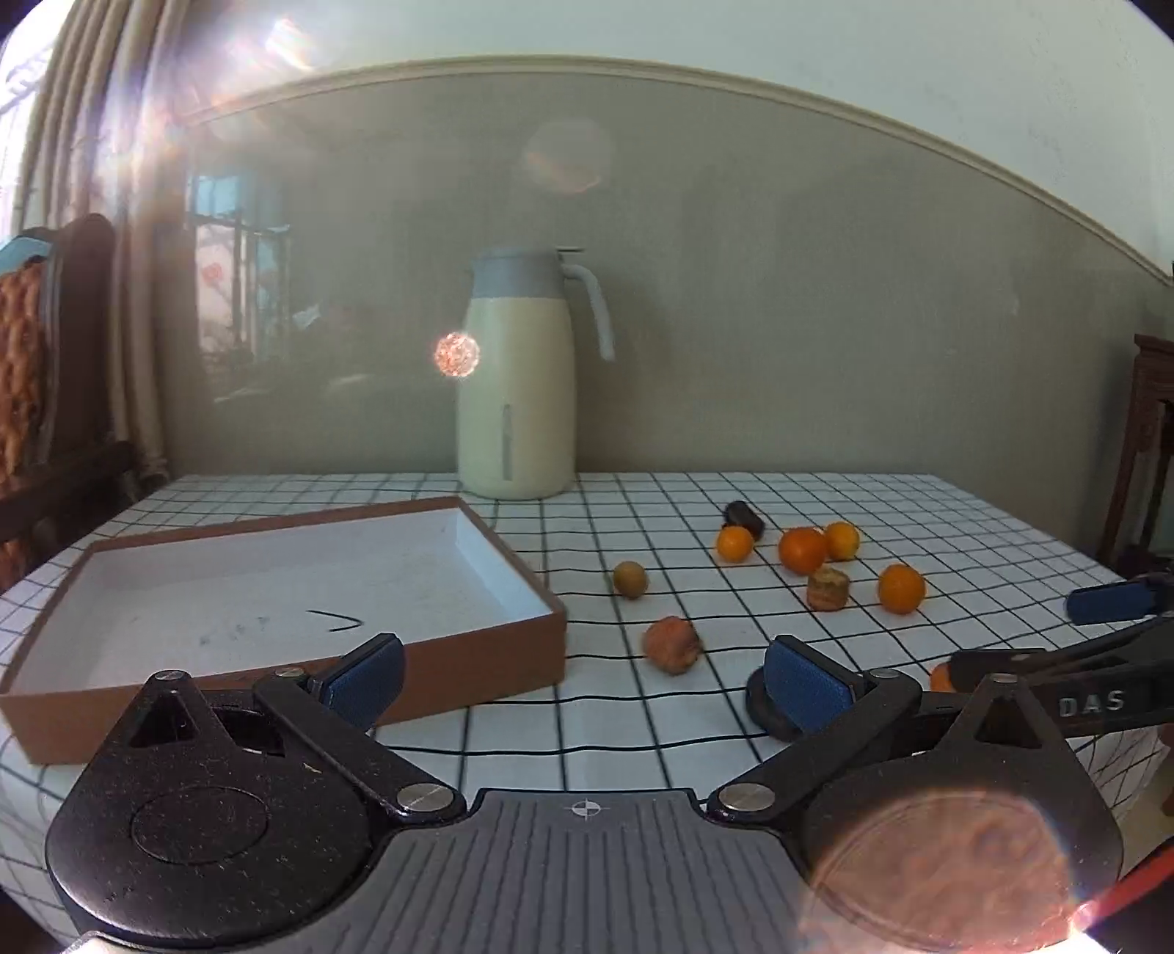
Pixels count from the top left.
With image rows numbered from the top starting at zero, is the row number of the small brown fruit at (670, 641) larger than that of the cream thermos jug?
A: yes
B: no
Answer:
A: yes
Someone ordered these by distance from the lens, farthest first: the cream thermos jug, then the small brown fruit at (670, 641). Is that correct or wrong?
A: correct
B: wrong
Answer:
A: correct
